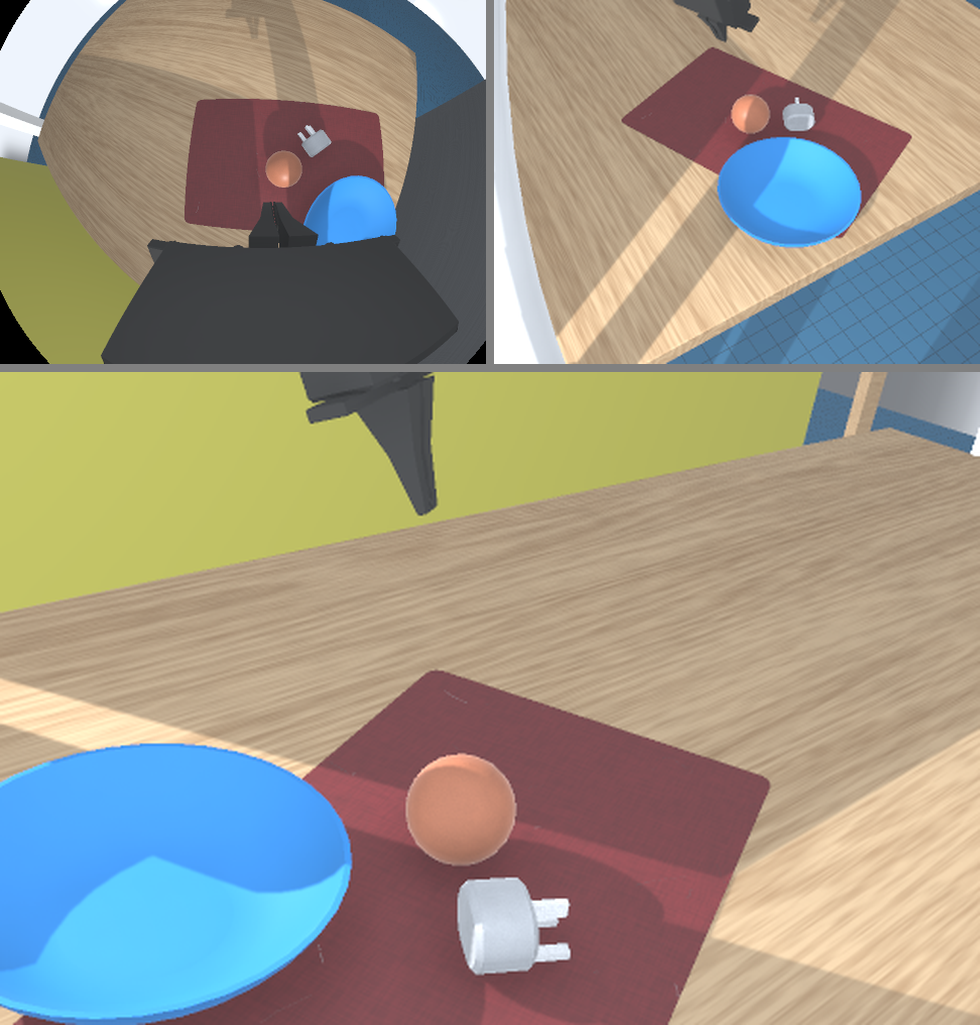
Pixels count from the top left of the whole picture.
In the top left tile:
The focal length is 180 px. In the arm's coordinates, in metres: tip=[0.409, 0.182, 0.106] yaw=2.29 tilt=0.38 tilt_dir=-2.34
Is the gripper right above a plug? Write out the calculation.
Plug: at (314, 141)
Where the gripper would land: (267, 195)
Gap right in the image ≈ 0.074 m
Gap up in the image ≈ 0.085 m
Image right, in the arm's axes = (cos(yaw), sin(yaw)) = (cos(2.29), sin(2.29)) = (-0.659, 0.752)
Image up, in the arm's axes = (-sin(yaw), cos(yaw)) = (-0.752, -0.659)
Move = gap right × image right + gap up × image up = 0.074 × (-0.659, 0.752) + 0.085 × (-0.752, -0.659) = (-0.113, 0.000) m
Target = tip + move = (0.409, 0.182) + (-0.113, 0.000) = (0.296, 0.182) m
Distance to move = √((-0.113)² + 0.000²) = 0.113 m
Lined up (within 0.02 m)? 0.113 ≥ 0.02, so no
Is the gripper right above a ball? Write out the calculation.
Ball: at (283, 168)
Where the gripper would land: (267, 195)
Gap right in the image ≈ 0.021 m
Gap up in the image ≈ 0.039 m
Image right, in the arm's axes = (cos(yaw), sin(yaw)) = (cos(2.29), sin(2.29)) = (-0.659, 0.752)
Image up, in the arm's axes = (-sin(yaw), cos(yaw)) = (-0.752, -0.659)
Move = gap right × image right + gap up × image up = 0.021 × (-0.659, 0.752) + 0.039 × (-0.752, -0.659) = (-0.043, -0.010) m
Target = tip + move = (0.409, 0.182) + (-0.043, -0.010) = (0.366, 0.172) m
Distance to move = √((-0.043)² + (-0.010)²) = 0.044 m
Lined up (within 0.02 m)? 0.044 ≥ 0.02, so no
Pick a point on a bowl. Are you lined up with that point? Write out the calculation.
Bowl: at (352, 212)
Where the gripper would land: (267, 195)
Gap right in the image ≈ 0.153 m
Gap up in the image ≈ -0.033 m
Image right, in the arm's axes = (cos(yaw), sin(yaw)) = (cos(2.29), sin(2.29)) = (-0.659, 0.752)
Image up, in the arm's axes = (-sin(yaw), cos(yaw)) = (-0.752, -0.659)
Move = gap right × image right + gap up × image up = 0.153 × (-0.659, 0.752) + (-0.033) × (-0.752, -0.659) = (-0.076, 0.137) m
Target = tip + move = (0.409, 0.182) + (-0.076, 0.137) = (0.333, 0.319) m
Distance to move = √((-0.076)² + 0.137²) = 0.157 m
Lined up (within 0.02 m)? 0.157 ≥ 0.02, so no
